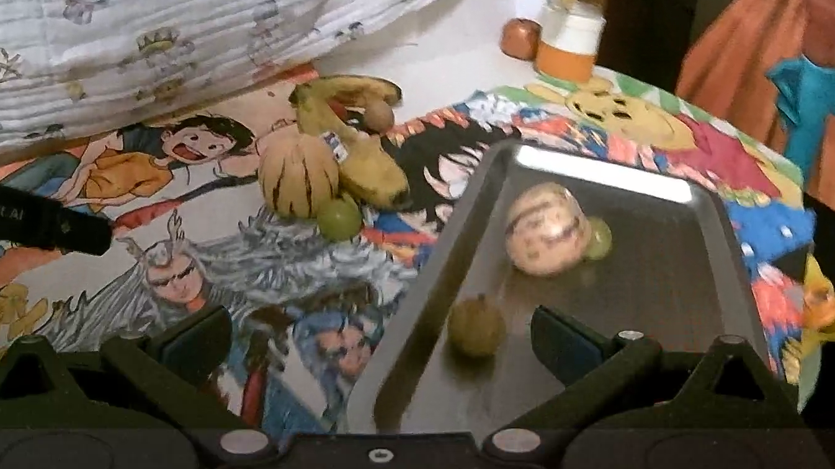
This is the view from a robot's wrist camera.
the small brown fruit located at (477,330), width
[metres]
Answer: 0.027 m.
What distance is there between the banana located at (370,176) and the small brown fruit located at (477,330)?
a. 0.122 m
b. 0.218 m
Answer: a
Need depth of the metal tray located at (674,277) from the camera.
a. 0.523 m
b. 0.750 m
c. 0.365 m
d. 0.254 m
Answer: d
